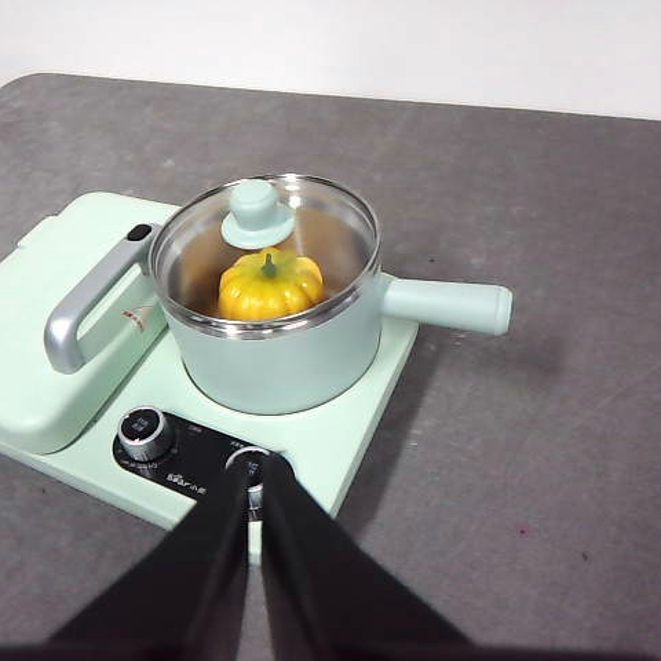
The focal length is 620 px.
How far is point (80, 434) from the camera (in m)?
0.45
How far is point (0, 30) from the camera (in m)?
1.08
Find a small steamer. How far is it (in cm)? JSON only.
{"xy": [282, 351], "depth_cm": 38.7}
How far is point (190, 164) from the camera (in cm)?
80.0
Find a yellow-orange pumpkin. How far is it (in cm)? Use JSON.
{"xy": [269, 284], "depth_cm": 45.5}
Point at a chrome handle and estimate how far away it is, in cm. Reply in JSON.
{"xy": [84, 292], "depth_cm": 45.2}
